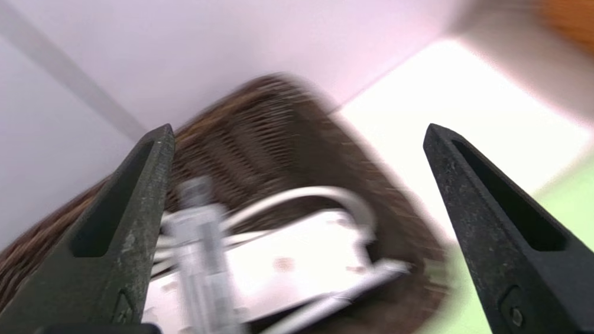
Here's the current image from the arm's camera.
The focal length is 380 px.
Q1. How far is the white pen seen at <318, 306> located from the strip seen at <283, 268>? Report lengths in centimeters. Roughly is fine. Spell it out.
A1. Three centimetres.

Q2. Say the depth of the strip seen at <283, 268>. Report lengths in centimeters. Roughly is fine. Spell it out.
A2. Twenty-six centimetres.

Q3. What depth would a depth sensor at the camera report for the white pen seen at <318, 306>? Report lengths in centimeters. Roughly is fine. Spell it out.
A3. Twenty-six centimetres.

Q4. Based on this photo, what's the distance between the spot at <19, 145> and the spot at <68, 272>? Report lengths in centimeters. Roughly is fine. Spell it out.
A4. Twenty centimetres.

